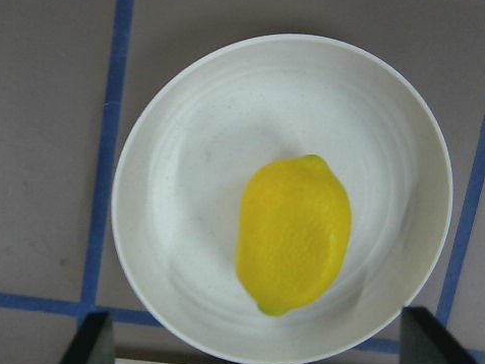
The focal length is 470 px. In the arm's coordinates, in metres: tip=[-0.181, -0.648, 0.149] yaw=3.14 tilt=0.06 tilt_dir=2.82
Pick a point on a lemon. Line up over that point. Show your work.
Lemon: pixel (296, 215)
Where the gripper would land: (225, 214)
Gap right in the picture ≈ 0.033 m
Gap up in the picture ≈ 0.014 m
Picture right, in the arm's axes = (cos(yaw), sin(yaw)) = (cos(3.14), sin(3.14)) = (-1.000, 0.002)
Picture up, in the arm's axes = (-sin(yaw), cos(yaw)) = (-0.002, -1.000)
Move = gap right * picture right + gap up * picture up = 0.033 * (-1.000, 0.002) + 0.014 * (-0.002, -1.000) = (-0.033, -0.014) m
New position = tip + move = (-0.181, -0.648) + (-0.033, -0.014) = (-0.214, -0.662) m
Distance to move = sqrt((-0.033)^2 + (-0.014)^2) = 0.036 m
Lined up already (within 0.02 m)? 0.036 >= 0.02, so no
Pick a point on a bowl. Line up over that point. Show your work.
Bowl: pixel (267, 99)
Where the gripper would land: (225, 214)
Gap right in the picture ≈ 0.027 m
Gap up in the picture ≈ 0.071 m
Picture right, in the arm's axes = (cos(yaw), sin(yaw)) = (cos(3.14), sin(3.14)) = (-1.000, 0.002)
Picture up, in the arm's axes = (-sin(yaw), cos(yaw)) = (-0.002, -1.000)
Move = gap right * picture right + gap up * picture up = 0.027 * (-1.000, 0.002) + 0.071 * (-0.002, -1.000) = (-0.027, -0.071) m
New position = tip + move = (-0.181, -0.648) + (-0.027, -0.071) = (-0.208, -0.719) m
Distance to move = sqrt((-0.027)^2 + (-0.071)^2) = 0.076 m
Lined up already (within 0.02 m)? 0.076 >= 0.02, so no
